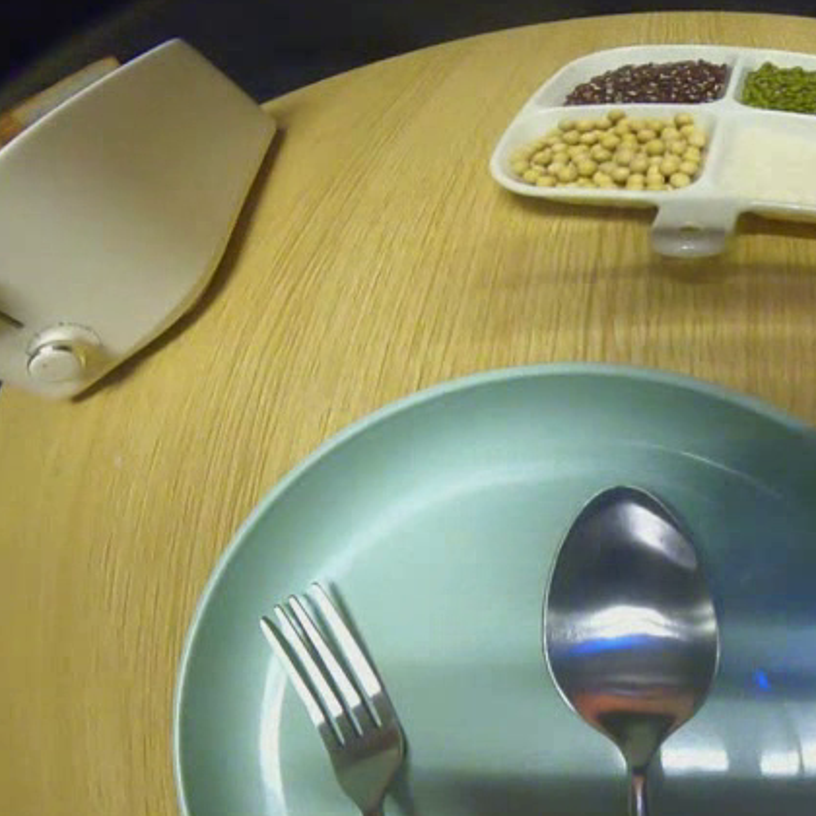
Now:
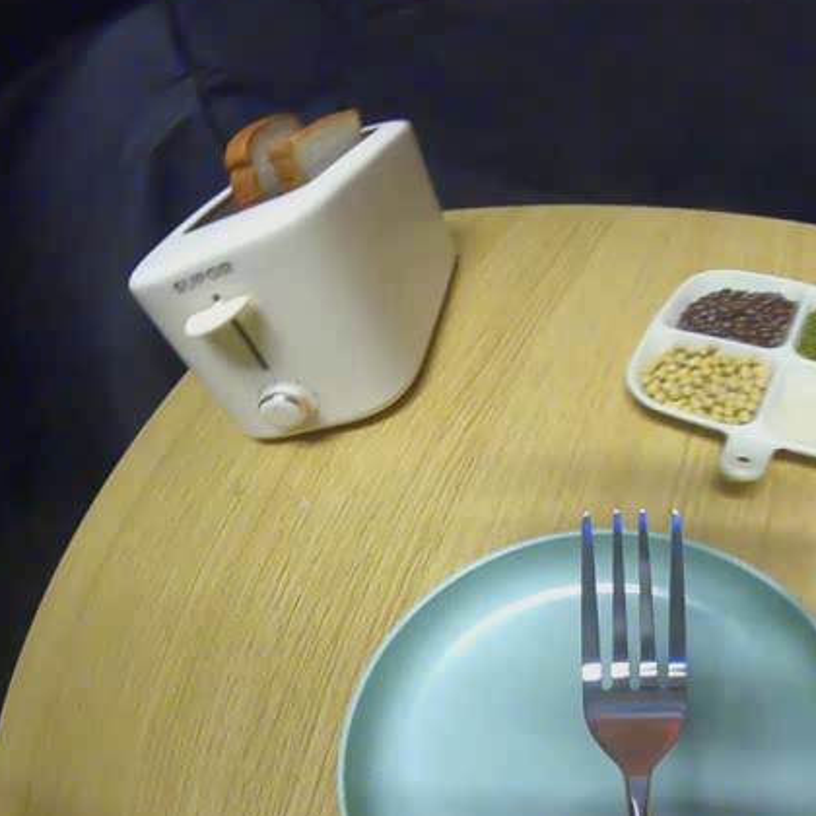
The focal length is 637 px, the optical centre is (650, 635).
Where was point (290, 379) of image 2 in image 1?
[53, 327]
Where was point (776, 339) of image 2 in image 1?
[708, 97]
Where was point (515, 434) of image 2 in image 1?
[353, 282]
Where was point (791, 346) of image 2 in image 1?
[733, 100]
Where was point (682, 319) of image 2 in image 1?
[568, 98]
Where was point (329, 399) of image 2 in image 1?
[111, 329]
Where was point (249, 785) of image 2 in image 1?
out of view
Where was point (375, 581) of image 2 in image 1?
[201, 539]
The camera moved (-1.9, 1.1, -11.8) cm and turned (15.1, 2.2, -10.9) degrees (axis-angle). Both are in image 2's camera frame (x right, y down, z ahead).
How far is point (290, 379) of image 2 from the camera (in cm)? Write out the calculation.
Match in image 1: (53, 327)
Lens distortion: too large to triangulate
Depth by eye: about 27.9 cm
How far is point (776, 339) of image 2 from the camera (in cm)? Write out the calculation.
Match in image 1: (708, 97)
Lens distortion: too large to triangulate
Depth by eye: about 34.5 cm
